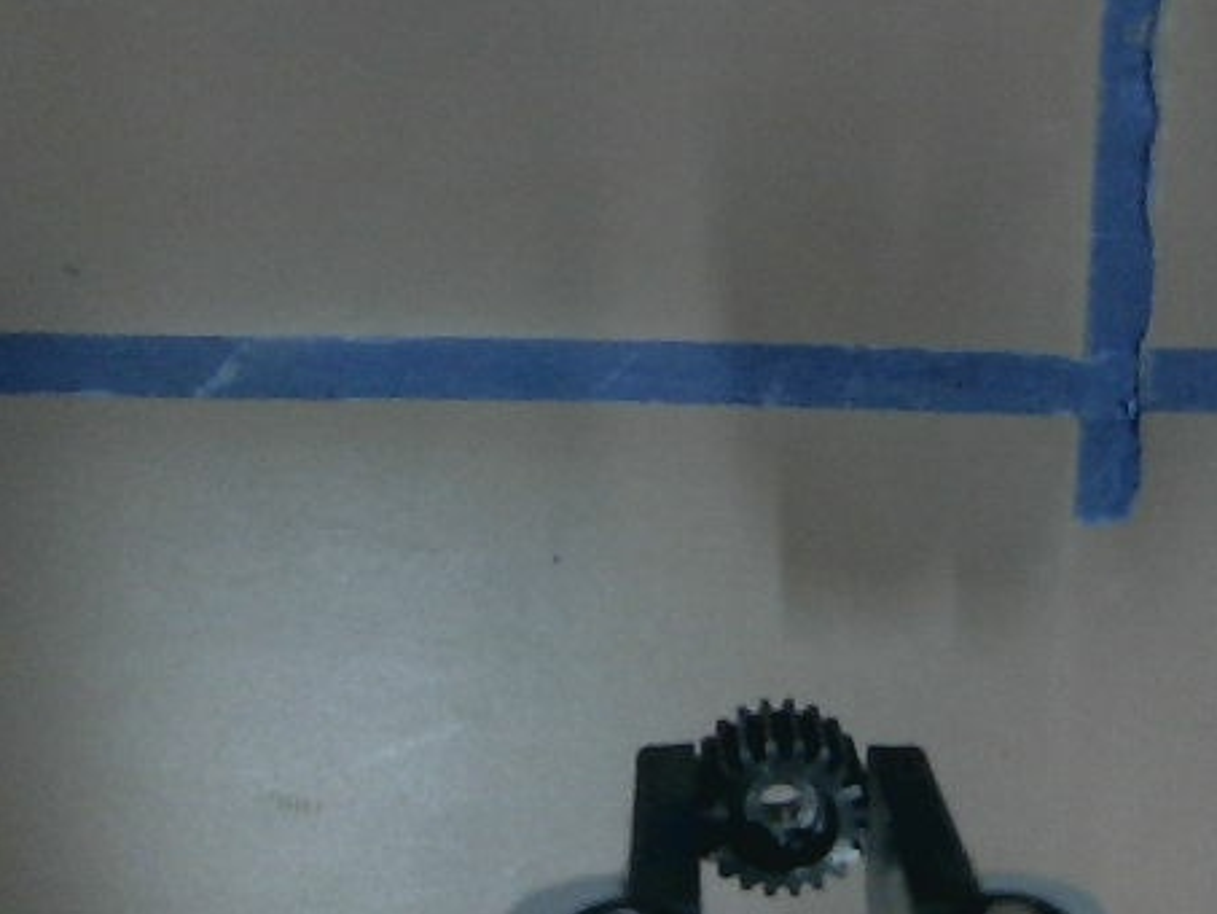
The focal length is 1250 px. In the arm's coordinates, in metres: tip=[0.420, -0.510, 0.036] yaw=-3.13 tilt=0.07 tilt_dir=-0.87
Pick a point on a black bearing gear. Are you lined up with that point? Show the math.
Black bearing gear: pixel (775, 802)
Spot straight below the gripper: (779, 826)
Offset right in the image ≈ -0.001 m
Offset up in the image ≈ 0.004 m
Image right, in the arm's axes = (cos(yaw), sin(yaw)) = (cos(-3.13), sin(-3.13)) = (-1.000, -0.012)
Image up, in the arm's axes = (-sin(yaw), cos(yaw)) = (0.012, -1.000)
Move = offset right × image right + offset up × image up = -0.001 × (-1.000, -0.012) + 0.004 × (0.012, -1.000) = (0.001, -0.004) m
Goal = tip + move = (0.420, -0.510) + (0.001, -0.004) = (0.421, -0.514) m
Distance to move = √(0.001² + (-0.004)²) = 0.004 m
Lined up (within 0.02 m)? 0.004 < 0.02, so yes
